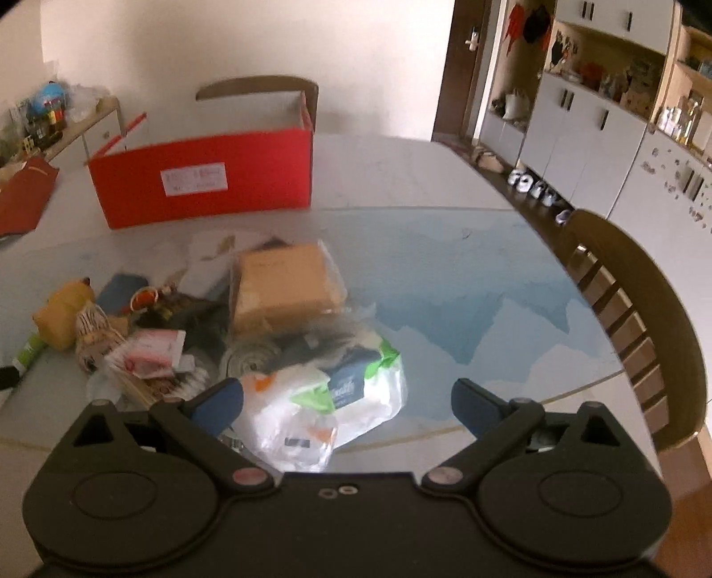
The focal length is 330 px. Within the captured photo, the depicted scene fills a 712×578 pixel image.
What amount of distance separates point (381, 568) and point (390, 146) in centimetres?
63.0

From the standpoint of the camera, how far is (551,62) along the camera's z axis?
61.98 inches

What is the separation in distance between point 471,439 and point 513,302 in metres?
0.164

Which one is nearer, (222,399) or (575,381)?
(222,399)

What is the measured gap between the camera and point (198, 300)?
24.3cm

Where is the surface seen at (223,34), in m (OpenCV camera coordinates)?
(-0.435, -0.938, 0.809)

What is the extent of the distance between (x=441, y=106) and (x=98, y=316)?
317.0 centimetres

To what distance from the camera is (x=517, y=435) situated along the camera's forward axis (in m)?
0.068

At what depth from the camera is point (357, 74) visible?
1.020 meters

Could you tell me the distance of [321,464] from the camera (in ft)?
0.577

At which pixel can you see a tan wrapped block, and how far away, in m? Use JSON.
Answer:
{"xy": [285, 280], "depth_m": 0.257}

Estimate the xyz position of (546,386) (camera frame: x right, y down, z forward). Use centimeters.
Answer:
(17.5, 7.3, 24.9)

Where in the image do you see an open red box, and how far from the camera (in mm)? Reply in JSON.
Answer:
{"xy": [200, 178], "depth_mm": 335}

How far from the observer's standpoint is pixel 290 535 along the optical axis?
0.042 m

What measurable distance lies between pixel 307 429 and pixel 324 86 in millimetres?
1239

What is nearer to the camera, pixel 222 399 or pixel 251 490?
pixel 251 490

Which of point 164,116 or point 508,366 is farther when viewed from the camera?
point 164,116

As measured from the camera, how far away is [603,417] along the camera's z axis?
0.220ft

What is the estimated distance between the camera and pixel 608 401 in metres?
0.236
